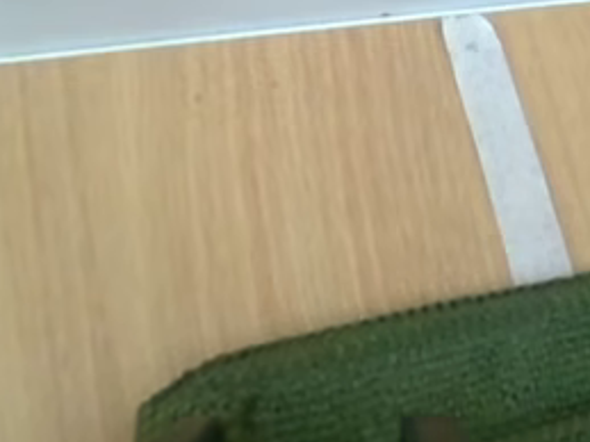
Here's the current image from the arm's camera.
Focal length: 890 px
how far is the spot at pixel <247, 256> from the spot at pixel <156, 19> in real life
No need to be exact. Answer: 5 cm
Estimate how far from the lens the spot at pixel <110, 267> is. No need to be exact. Answer: 16 cm
Does the spot at pixel <156, 19> fall at a range of less than 7 cm from the camera? Answer yes or no. Answer: no
the depth at the spot at pixel <561, 201>? No need to be exact. Answer: 17 cm
For this image, determine the depth of the spot at pixel <370, 292>. No need to be exact. Answer: 16 cm
How far is the spot at pixel <146, 299> from me, looking through this camera? No need to be exact. Answer: 16 cm
So is the spot at pixel <486, 231> further from the camera than 10 cm, would you say? Answer yes or no. Answer: yes
How far away does the spot at pixel <247, 256> sit from the point where this was shot? No need to be exact. Answer: 16 cm
